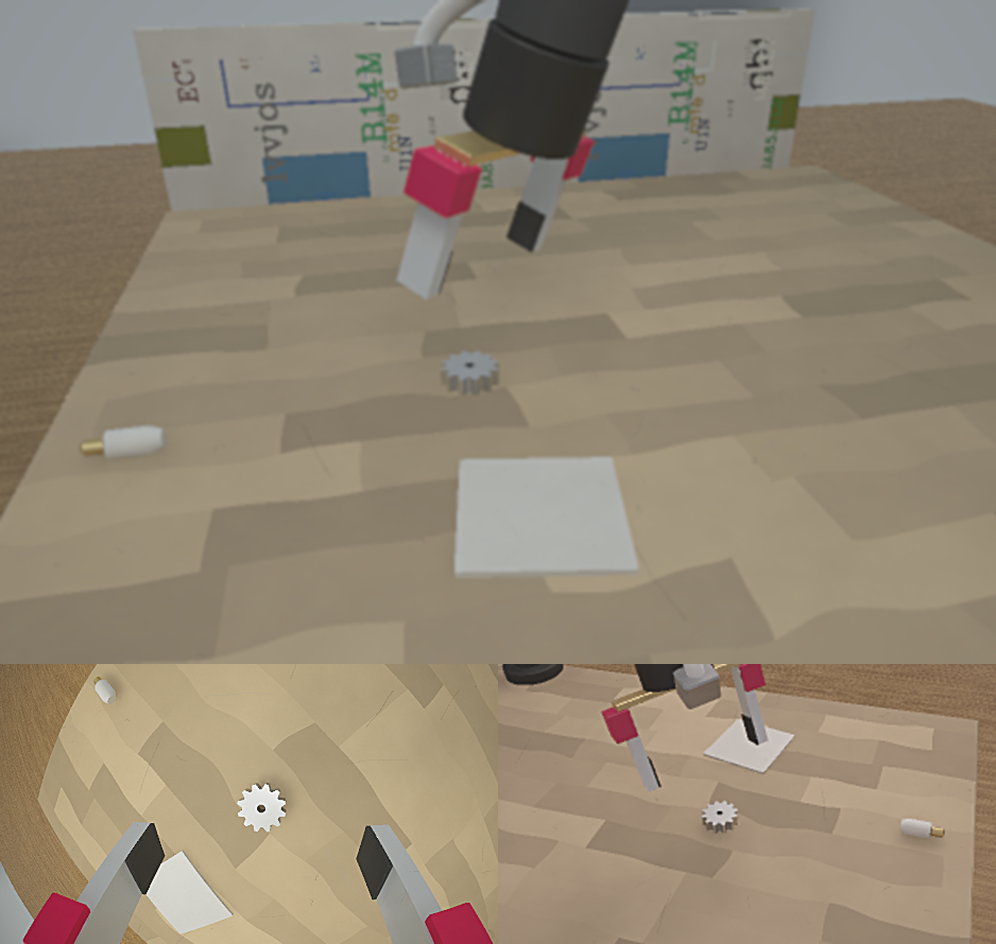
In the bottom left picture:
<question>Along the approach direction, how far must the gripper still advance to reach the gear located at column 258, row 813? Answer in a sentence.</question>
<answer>The gear located at column 258, row 813 lies ahead of the gripper tips, along the gripper axis, by 2.6 inches.</answer>
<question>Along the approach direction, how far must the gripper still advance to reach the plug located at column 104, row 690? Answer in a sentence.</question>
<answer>The plug located at column 104, row 690 lies ahead of the gripper tips, along the gripper axis, by 4.6 inches.</answer>
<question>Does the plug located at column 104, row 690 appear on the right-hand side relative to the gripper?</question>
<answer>no</answer>
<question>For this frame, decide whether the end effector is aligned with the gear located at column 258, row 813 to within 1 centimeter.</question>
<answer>no</answer>
